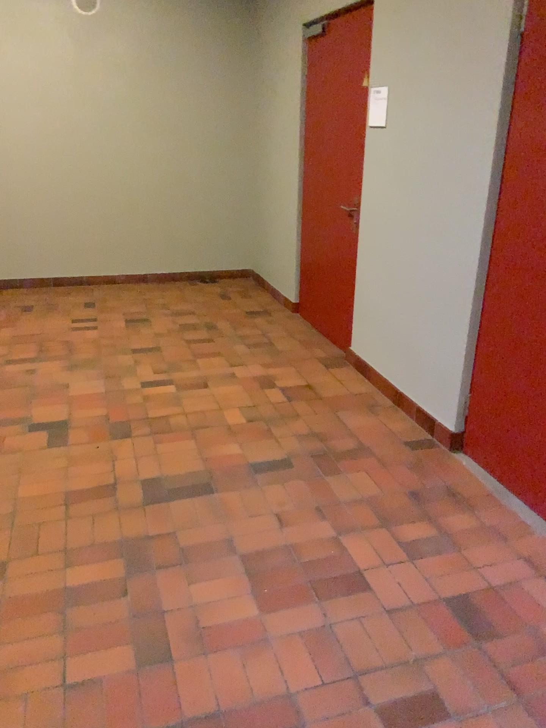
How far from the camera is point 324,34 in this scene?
416 centimetres

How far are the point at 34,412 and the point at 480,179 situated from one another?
2.56 metres

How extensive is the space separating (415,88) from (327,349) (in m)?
1.88

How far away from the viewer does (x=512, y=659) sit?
1828mm

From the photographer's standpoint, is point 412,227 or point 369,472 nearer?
point 369,472

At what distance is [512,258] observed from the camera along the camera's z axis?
8.34 feet

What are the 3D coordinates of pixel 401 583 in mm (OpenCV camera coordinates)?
(455, 800, 2129)

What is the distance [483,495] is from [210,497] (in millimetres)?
1194

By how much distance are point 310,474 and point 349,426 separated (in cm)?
55

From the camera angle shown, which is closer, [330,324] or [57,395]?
[57,395]

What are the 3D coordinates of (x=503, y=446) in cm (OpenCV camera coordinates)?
(103, 40, 269)

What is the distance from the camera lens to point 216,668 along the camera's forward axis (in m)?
1.77

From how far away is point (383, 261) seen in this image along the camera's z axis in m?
3.57

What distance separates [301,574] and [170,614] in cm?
48

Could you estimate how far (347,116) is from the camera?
13.1ft

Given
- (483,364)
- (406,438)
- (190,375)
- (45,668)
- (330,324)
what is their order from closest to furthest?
(45,668) → (483,364) → (406,438) → (190,375) → (330,324)

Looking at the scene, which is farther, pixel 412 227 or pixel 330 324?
pixel 330 324

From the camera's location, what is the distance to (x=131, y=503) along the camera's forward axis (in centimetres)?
254

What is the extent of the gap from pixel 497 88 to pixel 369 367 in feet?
6.14

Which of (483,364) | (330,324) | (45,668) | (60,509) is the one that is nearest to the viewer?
(45,668)

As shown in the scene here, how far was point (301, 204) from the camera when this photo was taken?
15.7ft

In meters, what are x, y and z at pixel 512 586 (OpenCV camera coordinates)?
(0.84, 0.81, 2.12)

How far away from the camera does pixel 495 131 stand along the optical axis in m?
2.50
